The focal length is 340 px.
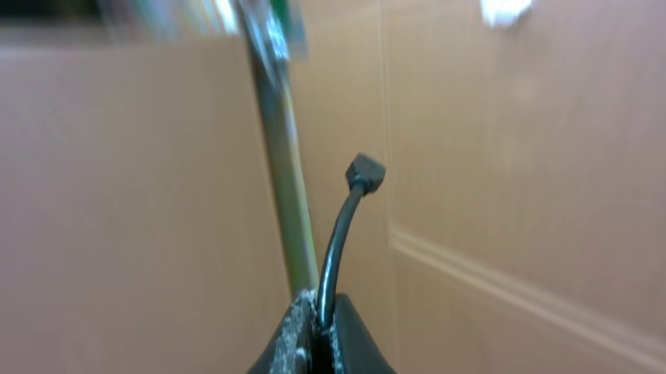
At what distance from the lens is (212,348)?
1.948ft

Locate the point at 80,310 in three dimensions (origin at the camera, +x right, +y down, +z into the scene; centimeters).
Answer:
(-34.4, 17.3, 46.1)

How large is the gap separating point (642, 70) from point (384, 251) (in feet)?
1.145

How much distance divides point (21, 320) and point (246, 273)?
0.300 m

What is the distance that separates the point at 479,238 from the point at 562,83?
171 mm

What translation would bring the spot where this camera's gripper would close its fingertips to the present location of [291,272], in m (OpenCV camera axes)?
(-0.075, 0.139, 0.577)

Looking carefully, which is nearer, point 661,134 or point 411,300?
point 661,134

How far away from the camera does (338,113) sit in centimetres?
48.5

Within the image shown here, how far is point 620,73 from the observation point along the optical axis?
0.232 meters

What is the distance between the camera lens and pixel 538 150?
0.289m

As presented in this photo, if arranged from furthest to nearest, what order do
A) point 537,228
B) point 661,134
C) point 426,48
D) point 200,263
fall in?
point 200,263
point 426,48
point 537,228
point 661,134

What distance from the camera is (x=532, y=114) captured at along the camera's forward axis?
0.284 meters

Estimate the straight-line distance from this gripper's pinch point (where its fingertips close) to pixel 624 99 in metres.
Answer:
0.268

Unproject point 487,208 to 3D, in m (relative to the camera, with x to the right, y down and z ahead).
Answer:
(0.161, 0.024, 0.343)

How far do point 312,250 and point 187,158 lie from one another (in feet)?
0.994

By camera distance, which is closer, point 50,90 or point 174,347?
point 50,90

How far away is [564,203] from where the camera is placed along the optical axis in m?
0.284

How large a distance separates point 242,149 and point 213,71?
0.419ft

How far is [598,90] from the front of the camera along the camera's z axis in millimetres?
244

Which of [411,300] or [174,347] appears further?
[174,347]

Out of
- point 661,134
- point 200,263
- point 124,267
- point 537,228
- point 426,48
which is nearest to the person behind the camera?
point 661,134

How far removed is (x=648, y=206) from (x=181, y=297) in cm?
58.2

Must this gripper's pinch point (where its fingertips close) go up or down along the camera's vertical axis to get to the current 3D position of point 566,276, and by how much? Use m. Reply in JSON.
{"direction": "down", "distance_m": 0.048}

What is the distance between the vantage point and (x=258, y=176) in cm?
58.3

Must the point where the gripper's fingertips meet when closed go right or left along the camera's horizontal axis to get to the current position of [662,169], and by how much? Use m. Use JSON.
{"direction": "right", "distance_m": 0.229}

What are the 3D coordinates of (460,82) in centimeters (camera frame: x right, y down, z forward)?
(12.7, -10.0, 32.6)

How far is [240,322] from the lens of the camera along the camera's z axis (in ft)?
2.028
